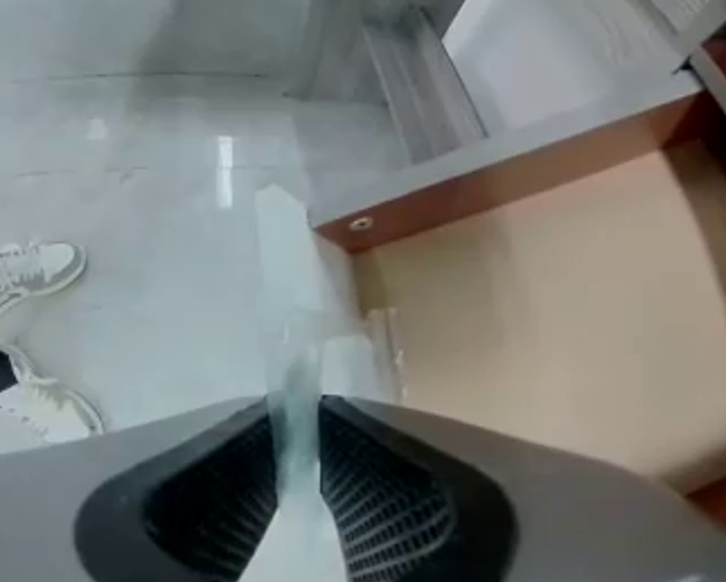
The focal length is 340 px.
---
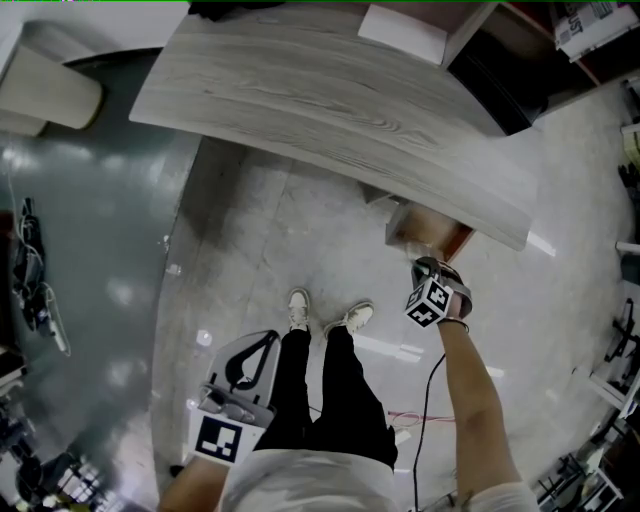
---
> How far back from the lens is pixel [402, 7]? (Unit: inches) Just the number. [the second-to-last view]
23.6
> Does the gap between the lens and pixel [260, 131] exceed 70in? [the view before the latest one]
No
